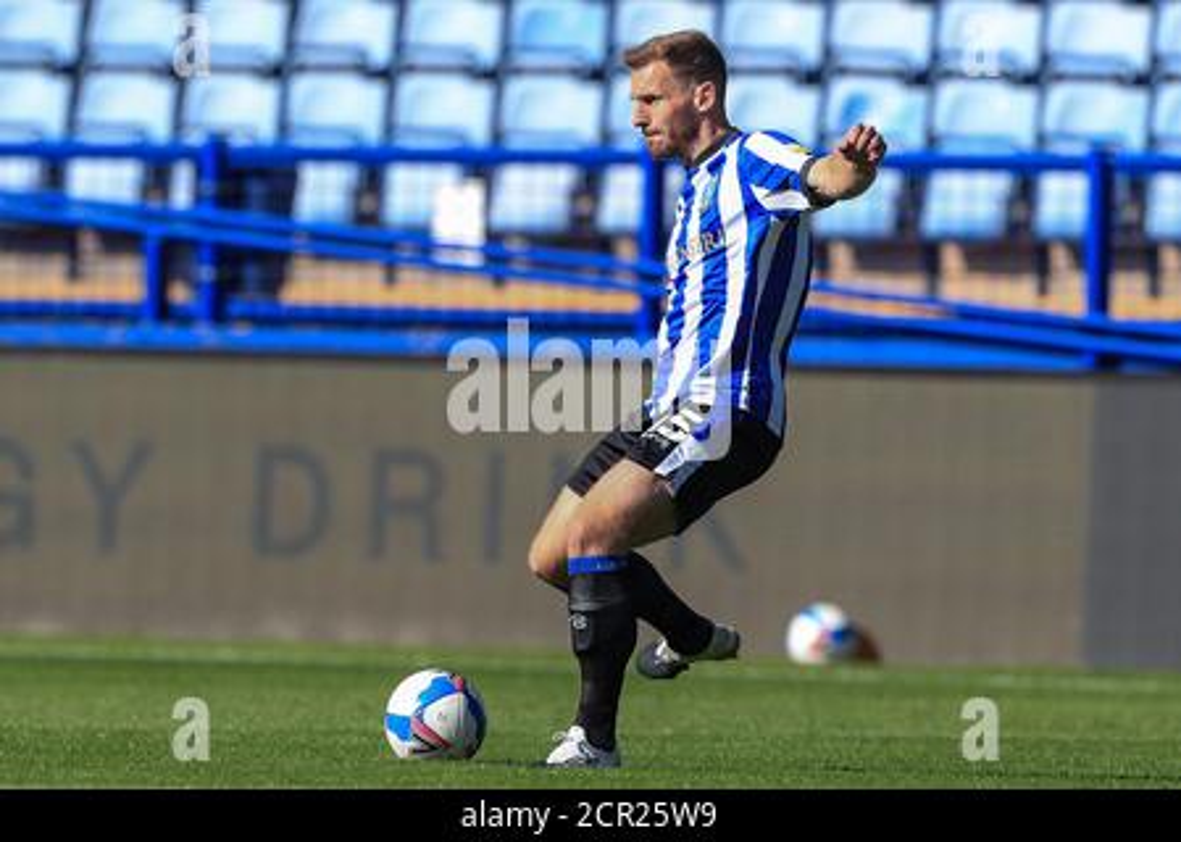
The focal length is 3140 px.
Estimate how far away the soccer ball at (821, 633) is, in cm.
1470.3
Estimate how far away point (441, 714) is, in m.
8.37
